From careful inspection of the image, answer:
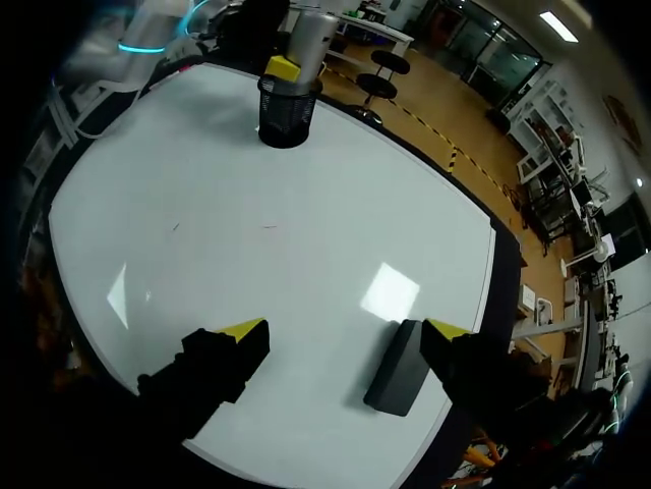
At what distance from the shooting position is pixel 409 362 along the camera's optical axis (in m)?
0.194

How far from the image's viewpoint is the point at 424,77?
2.622 meters

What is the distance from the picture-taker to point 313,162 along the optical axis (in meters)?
0.298

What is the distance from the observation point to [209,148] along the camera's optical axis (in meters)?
0.261

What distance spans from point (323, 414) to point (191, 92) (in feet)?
2.038

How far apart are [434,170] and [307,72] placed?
0.291m

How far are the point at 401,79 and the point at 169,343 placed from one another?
3338 millimetres

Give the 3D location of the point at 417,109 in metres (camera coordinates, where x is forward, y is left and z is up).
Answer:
(1.965, -0.870, 1.527)

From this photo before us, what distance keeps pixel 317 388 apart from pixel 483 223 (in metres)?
0.411

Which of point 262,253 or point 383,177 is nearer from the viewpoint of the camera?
point 262,253

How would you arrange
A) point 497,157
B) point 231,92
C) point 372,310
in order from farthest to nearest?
point 497,157, point 231,92, point 372,310

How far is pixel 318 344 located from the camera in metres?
0.214

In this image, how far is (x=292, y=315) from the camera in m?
0.219

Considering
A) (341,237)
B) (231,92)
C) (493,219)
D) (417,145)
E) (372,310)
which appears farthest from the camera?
(417,145)

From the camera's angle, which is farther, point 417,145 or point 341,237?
point 417,145

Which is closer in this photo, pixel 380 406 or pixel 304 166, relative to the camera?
pixel 380 406

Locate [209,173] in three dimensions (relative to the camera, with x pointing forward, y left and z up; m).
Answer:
(0.248, 0.184, 0.099)

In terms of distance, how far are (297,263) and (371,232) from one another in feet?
0.346

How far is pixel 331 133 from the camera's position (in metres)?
0.330

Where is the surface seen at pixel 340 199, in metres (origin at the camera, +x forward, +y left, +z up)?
(0.286, 0.000, 0.062)

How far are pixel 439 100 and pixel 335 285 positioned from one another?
3.320 metres

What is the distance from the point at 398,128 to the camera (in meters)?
1.682

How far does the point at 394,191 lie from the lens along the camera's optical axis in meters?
0.319
